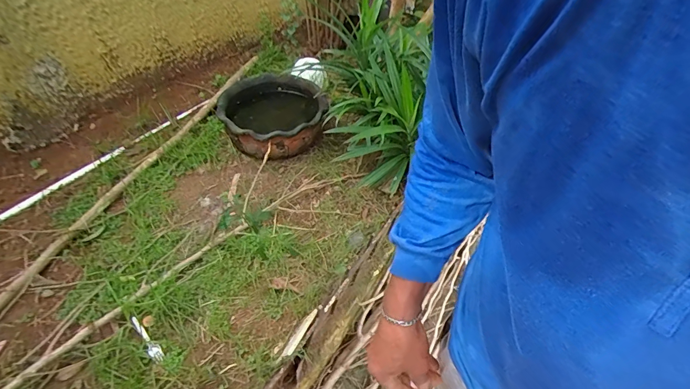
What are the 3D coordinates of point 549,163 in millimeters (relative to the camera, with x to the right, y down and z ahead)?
(117, -18, 215)

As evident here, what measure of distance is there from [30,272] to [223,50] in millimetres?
1686

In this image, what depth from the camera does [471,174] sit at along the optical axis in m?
0.416

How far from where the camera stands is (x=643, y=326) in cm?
18.9

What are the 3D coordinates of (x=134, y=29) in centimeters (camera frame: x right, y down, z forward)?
(-106.3, -83.2, 190.2)

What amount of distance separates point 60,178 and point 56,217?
0.253 metres

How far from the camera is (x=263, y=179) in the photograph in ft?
4.618

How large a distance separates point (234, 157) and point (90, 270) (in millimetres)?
638

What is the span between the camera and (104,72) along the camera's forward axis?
1774mm

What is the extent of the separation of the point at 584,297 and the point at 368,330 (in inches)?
45.23

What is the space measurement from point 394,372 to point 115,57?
1.994 meters

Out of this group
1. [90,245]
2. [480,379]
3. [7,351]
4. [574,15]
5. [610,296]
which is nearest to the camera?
[574,15]

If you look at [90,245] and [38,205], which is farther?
[38,205]

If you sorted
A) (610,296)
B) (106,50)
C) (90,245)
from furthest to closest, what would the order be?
(106,50) → (90,245) → (610,296)

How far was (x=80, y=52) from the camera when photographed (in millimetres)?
1683

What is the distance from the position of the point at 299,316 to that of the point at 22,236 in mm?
966

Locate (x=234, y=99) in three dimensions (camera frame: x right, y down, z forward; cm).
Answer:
(-46.2, -39.9, 157.4)

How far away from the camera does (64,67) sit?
1.638m

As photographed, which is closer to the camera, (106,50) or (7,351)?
(7,351)

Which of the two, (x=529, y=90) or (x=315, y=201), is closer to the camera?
(x=529, y=90)

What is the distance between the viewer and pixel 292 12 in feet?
6.870

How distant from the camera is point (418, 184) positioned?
1.428 feet

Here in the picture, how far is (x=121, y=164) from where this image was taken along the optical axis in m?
1.499
